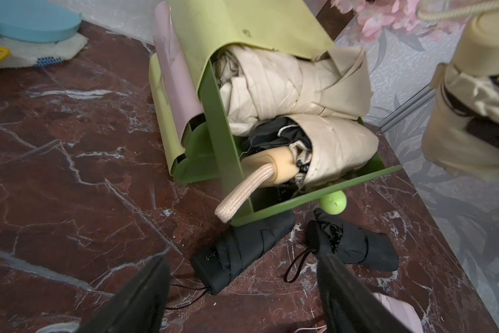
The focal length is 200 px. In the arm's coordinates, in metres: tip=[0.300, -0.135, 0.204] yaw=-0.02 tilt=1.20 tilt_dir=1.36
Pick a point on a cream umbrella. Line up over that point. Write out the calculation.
Cream umbrella: at (456, 140)
Going straight down, the gripper lands at: (168, 303)
Error right in the picture ≈ 0.155 m
Error up in the picture ≈ 0.084 m
Picture right, in the arm's axes = (cos(yaw), sin(yaw)) = (cos(-0.02), sin(-0.02)) = (1.000, -0.020)
Picture up, in the arm's axes = (-sin(yaw), cos(yaw)) = (0.020, 1.000)
Move = error right × picture right + error up × picture up = 0.155 × (1.000, -0.020) + 0.084 × (0.020, 1.000) = (0.157, 0.081) m
New position = tip + move = (0.300, -0.135) + (0.157, 0.081) = (0.457, -0.054) m
Distance to move = √(0.157² + 0.081²) = 0.177 m
Lined up already (within 0.02 m)? 0.177 ≥ 0.02, so no
